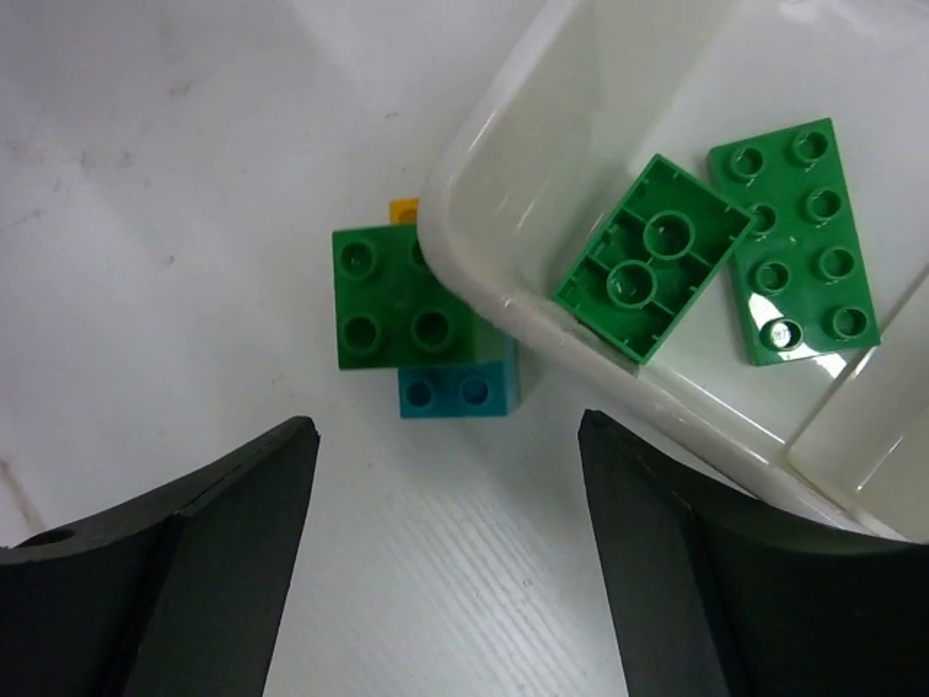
Question: Would the green brick @ (x=804, y=304) be on the left or right hand side of a person facing the camera head-on?
Answer: left

Question: Suppose the image is cut down the middle and the two halves trade places. Would the part of the white tray @ (x=733, y=64) then sit in the left-hand half?
Answer: yes

Question: Suppose two grippers wait at opposite side edges of the image. Which one, right or left, has the shorter reach to the white tray @ (x=733, y=64)?
Answer: right

